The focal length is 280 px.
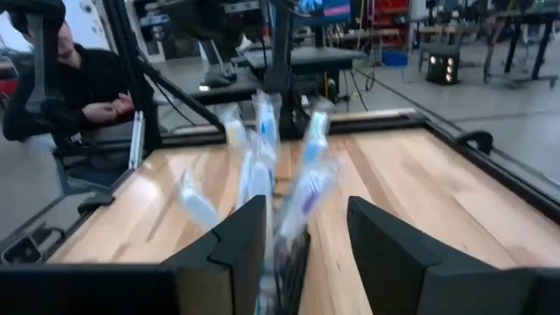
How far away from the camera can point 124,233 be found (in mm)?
451

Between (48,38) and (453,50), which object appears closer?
(48,38)

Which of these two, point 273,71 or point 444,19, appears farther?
point 444,19

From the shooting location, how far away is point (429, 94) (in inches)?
167.36

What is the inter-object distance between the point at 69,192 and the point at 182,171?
1.194 metres

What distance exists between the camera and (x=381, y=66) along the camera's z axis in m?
5.846

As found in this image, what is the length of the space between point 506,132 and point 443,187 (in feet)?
9.916

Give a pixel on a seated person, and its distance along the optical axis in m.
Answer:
(79, 87), 1.377 m

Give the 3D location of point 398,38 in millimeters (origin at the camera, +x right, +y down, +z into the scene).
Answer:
(2239, -2270, 5356)

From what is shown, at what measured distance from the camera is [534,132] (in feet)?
8.958

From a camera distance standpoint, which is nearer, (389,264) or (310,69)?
(389,264)

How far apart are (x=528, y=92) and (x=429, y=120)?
14.622 feet

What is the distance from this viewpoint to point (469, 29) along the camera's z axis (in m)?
4.646

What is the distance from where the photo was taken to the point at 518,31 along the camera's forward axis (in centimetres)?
427.5

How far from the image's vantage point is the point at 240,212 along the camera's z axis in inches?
3.49

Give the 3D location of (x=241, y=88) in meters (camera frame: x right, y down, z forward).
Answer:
(-0.155, -0.275, 1.118)

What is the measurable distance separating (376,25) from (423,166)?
5.402 m

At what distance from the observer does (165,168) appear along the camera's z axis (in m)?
0.660
